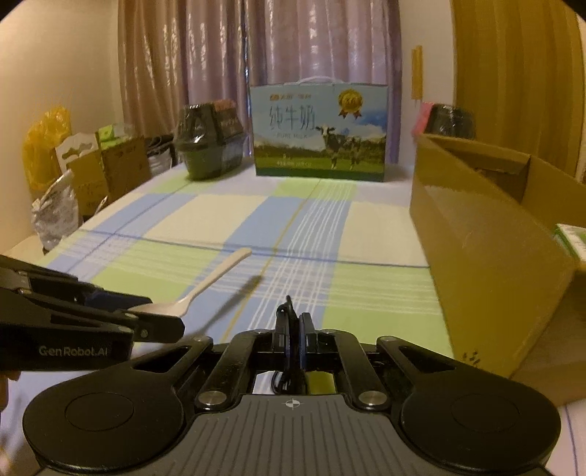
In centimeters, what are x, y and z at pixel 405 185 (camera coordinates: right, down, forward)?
(23.1, -13.9, 51.3)

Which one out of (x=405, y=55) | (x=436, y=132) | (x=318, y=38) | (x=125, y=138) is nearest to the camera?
(x=436, y=132)

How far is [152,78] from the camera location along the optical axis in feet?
4.450

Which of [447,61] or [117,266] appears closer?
[117,266]

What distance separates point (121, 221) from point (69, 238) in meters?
0.119

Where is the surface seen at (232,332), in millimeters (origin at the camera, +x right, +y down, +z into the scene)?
(-51, 67, 222)

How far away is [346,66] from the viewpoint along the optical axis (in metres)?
1.142

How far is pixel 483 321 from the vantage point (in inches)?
5.46

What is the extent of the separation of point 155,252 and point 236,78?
133.7 cm

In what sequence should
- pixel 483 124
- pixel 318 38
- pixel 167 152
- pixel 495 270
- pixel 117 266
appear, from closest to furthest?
pixel 495 270, pixel 117 266, pixel 483 124, pixel 318 38, pixel 167 152

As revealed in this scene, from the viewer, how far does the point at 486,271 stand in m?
0.143

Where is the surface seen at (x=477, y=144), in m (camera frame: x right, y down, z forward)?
(0.268, -0.158, 0.309)

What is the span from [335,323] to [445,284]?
10.9 centimetres

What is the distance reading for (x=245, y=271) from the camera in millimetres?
297

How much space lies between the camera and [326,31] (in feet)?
3.476

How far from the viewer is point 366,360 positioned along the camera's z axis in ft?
0.241

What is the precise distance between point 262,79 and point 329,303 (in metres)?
1.427

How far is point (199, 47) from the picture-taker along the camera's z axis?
1.189 meters

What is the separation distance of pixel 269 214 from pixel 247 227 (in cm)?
4.8

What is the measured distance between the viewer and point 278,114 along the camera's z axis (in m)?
0.494

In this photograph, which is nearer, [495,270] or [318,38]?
[495,270]

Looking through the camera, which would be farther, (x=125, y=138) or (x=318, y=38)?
(x=125, y=138)

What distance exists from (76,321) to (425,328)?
24.4 centimetres
